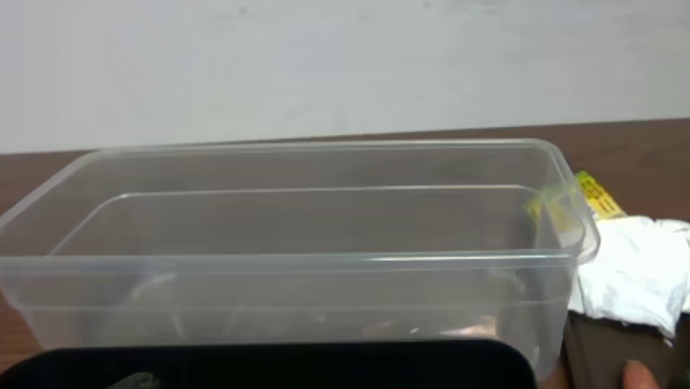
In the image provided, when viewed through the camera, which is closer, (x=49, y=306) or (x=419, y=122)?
(x=49, y=306)

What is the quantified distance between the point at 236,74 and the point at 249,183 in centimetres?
26.0

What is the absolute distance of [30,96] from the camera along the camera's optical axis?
2.099 ft

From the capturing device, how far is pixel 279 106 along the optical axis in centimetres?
62.0

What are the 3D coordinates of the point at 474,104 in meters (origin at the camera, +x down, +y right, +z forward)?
(-0.103, 0.149, 0.596)

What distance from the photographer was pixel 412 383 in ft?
0.902

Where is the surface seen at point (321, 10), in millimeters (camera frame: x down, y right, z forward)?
(-190, -23, 563)

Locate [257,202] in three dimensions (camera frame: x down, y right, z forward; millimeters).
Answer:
(6, -60, 389)

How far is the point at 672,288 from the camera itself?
29.8cm

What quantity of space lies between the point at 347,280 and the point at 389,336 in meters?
0.047

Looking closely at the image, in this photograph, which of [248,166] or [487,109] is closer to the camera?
[248,166]

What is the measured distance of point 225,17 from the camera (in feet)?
1.892

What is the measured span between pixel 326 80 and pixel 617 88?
1.085 ft

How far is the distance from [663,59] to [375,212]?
407 millimetres

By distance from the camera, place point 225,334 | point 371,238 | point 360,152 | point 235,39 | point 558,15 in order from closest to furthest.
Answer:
point 225,334, point 360,152, point 371,238, point 558,15, point 235,39

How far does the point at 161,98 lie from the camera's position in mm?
627

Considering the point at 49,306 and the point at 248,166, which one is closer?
the point at 49,306

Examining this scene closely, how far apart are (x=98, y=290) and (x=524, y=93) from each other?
1.554 feet

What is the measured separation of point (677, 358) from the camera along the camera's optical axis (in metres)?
0.280

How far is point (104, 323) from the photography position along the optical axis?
302 millimetres

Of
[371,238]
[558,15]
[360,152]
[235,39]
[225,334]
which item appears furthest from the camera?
[235,39]

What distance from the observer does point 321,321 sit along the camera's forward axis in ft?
0.917

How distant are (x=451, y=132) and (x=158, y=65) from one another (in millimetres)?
329
